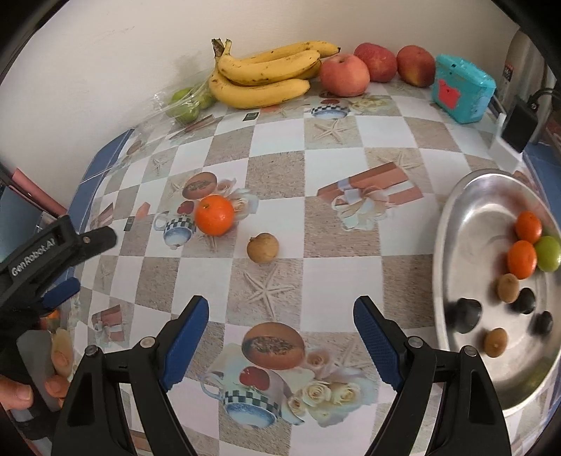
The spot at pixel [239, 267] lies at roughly 19.3 cm from the camera.
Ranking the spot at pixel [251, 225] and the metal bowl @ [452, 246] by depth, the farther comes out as the spot at pixel [251, 225].
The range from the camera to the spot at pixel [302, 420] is 12.7 cm.
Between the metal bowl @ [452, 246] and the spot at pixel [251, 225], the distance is 19.0 cm.
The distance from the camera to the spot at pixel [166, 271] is 21.4 cm.
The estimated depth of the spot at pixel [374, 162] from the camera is 19.6 cm.
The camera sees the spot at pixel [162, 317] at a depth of 19.3 cm.
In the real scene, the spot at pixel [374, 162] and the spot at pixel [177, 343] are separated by 22.2 cm, point to point.
